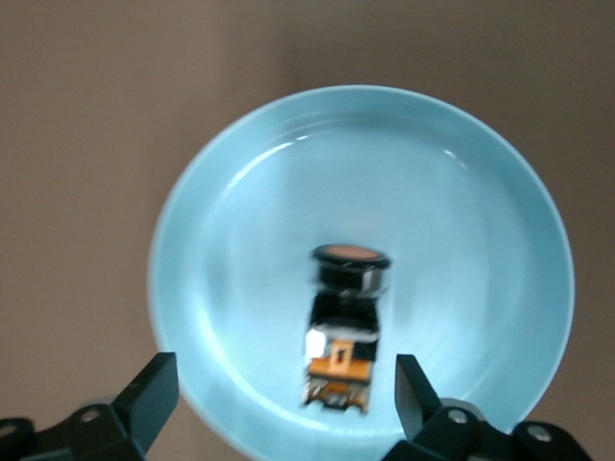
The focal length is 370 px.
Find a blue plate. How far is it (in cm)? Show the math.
Pixel: (461, 192)
Edges: (149, 273), (573, 273)
Span in pixels = 573 - 149 = 424 px
Physical span ~ 18.5 cm
Distance = focal length * physical span / span in pixels = 370 * 18.5 / 424 = 16.1 cm
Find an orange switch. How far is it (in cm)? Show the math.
Pixel: (346, 322)
Edges: (330, 407), (353, 246)
Span in pixels = sqrt((353 - 330)**2 + (407 - 246)**2) = 163 px
Physical span ~ 7.1 cm
Distance = focal length * physical span / span in pixels = 370 * 7.1 / 163 = 16.1 cm
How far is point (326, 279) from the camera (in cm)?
16.1
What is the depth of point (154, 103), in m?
0.179
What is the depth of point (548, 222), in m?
0.153
